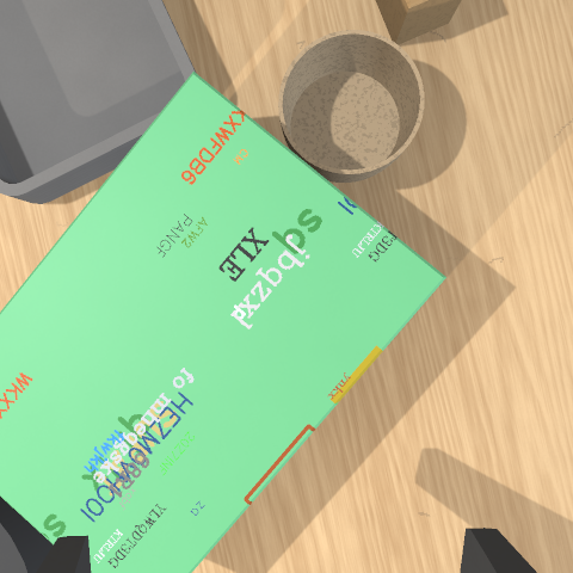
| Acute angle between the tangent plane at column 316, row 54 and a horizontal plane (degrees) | 88 |
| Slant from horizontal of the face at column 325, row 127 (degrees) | 0 |
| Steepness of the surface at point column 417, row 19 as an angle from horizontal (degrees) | 90 |
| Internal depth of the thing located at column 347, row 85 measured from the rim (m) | 0.028 |
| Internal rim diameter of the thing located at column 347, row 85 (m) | 0.042 |
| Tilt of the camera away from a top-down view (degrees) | 2 |
